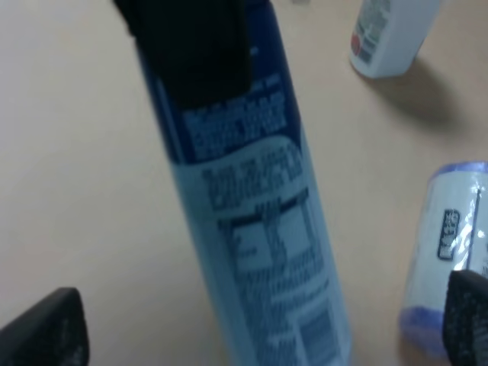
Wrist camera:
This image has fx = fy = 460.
What two moves in the plane at right angles to the fingers would put the TCP in line with the bottle at pixel <392, 28>? I need it in metres. Just the number. Count right and down as positive.

[0.118, -0.045]

Question for the scene: gripper goes 0.4 m ahead in its facing direction — is the bottle at pixel <392, 28> still beyond it? True or false?

False.

